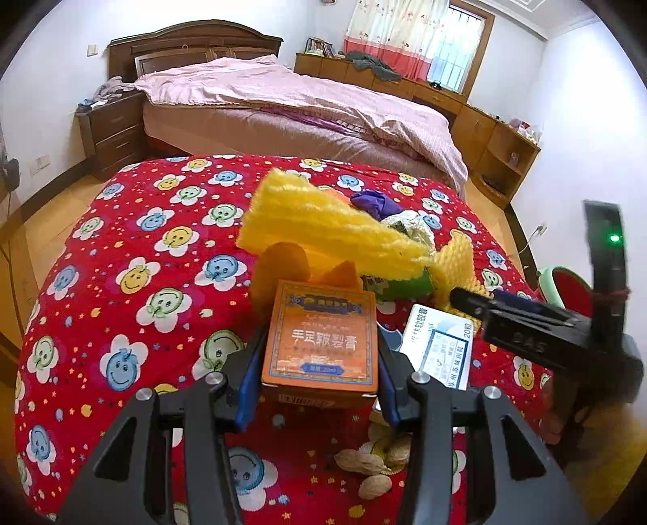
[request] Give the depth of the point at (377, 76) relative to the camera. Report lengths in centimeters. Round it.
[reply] Roughly 237 centimeters.
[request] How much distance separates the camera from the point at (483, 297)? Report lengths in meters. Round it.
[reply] Roughly 0.15 meters.
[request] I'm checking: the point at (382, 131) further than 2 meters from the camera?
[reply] No.
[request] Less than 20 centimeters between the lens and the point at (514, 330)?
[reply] Yes.
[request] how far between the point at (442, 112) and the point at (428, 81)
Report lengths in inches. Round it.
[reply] Roughly 23 inches.
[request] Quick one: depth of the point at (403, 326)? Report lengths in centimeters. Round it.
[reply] Roughly 18 centimeters.
